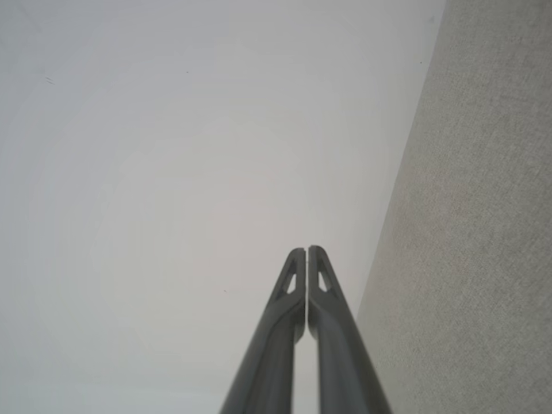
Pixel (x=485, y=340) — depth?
around 0.167 m
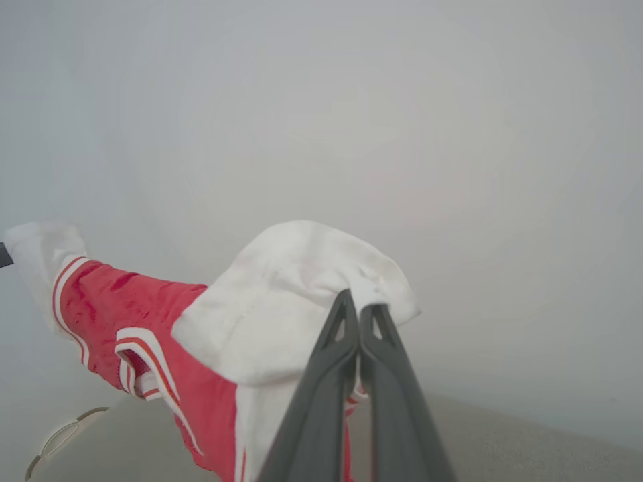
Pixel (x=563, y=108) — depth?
around 0.372 m
